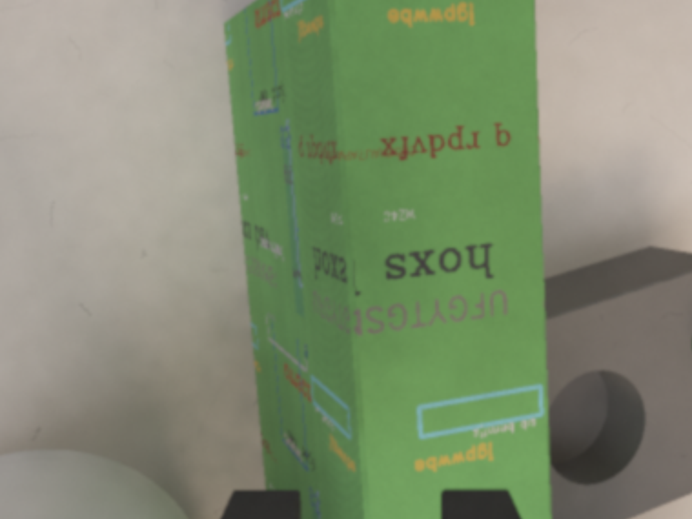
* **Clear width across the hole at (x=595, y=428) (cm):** 2.8
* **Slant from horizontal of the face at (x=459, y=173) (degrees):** 0
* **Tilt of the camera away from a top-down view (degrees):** 19
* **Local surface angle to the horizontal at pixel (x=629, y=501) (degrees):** 0
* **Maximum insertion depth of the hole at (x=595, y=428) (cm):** 1.6
